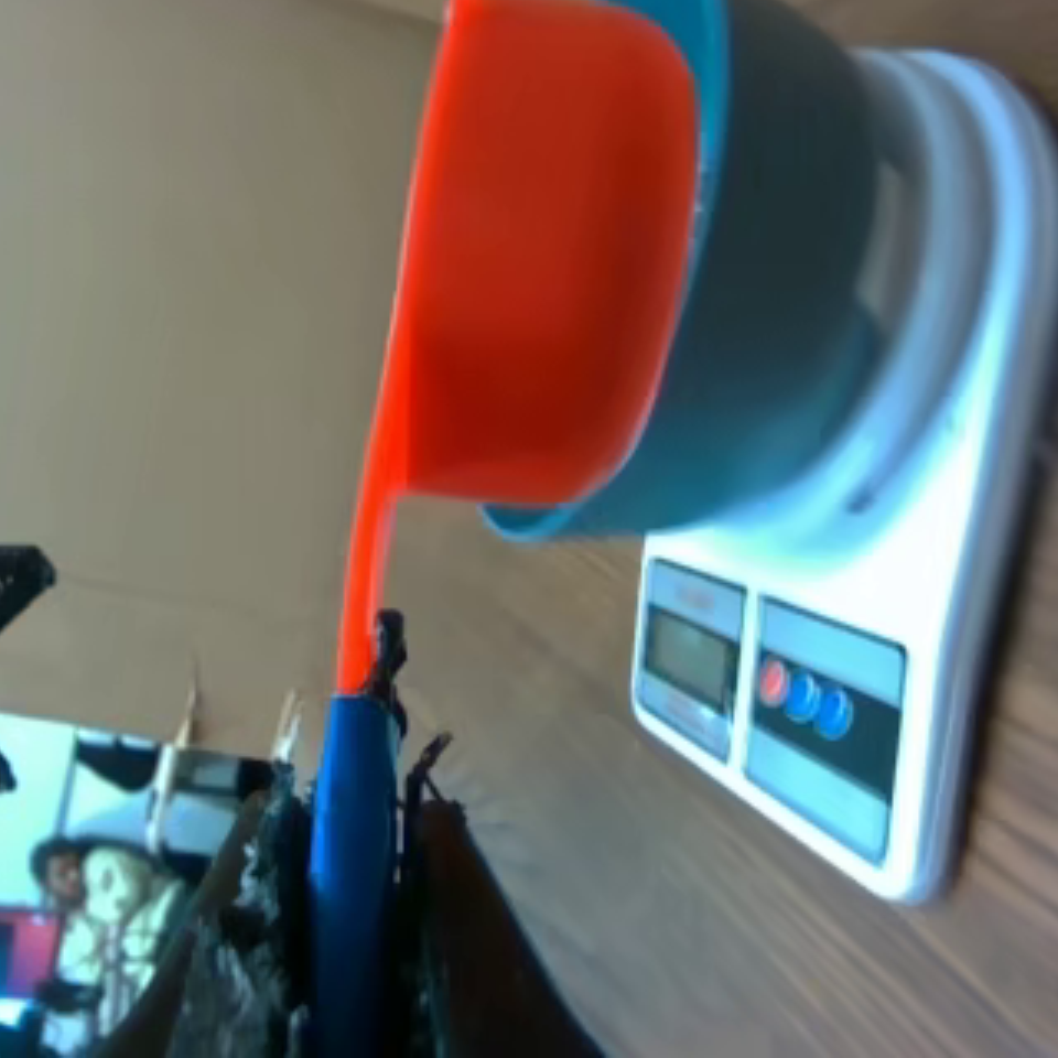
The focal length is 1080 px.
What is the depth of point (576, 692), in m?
0.477
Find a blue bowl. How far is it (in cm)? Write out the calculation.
Pixel: (775, 345)
Edge pixels: (660, 528), (774, 2)
Span in pixels = √((774 - 660)² + (528 - 2)²) = 538 px
Real span ≈ 12.8 cm
Distance from the camera = focal length · real span / span in pixels = 1080 · 12.8 / 538 = 25.7 cm
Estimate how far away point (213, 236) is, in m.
1.046
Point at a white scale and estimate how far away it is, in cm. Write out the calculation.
Pixel: (818, 600)
Edge pixels: (775, 819), (936, 53)
Span in pixels = √((936 - 775)² + (819 - 53)²) = 783 px
Real span ≈ 21.3 cm
Distance from the camera = focal length · real span / span in pixels = 1080 · 21.3 / 783 = 29.4 cm
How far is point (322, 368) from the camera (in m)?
1.091
